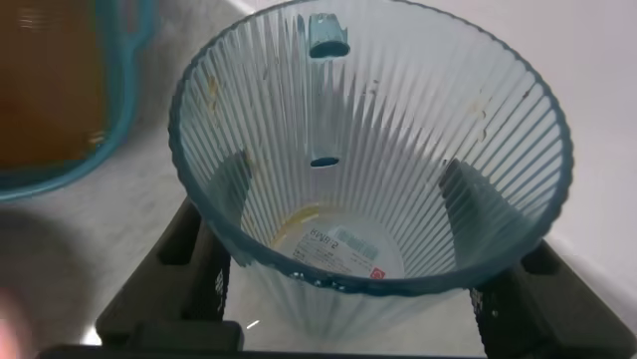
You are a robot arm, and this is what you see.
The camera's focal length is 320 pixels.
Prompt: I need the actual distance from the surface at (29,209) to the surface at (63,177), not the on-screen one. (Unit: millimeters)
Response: Around 92 mm

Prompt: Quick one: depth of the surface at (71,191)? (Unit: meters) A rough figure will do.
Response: Around 0.24 m

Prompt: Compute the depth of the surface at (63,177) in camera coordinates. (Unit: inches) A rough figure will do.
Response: Around 7 in

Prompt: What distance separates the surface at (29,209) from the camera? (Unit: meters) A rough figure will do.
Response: Around 0.23 m

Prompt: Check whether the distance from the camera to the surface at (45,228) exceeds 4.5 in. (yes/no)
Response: Yes

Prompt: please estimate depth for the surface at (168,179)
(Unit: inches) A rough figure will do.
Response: Around 11 in

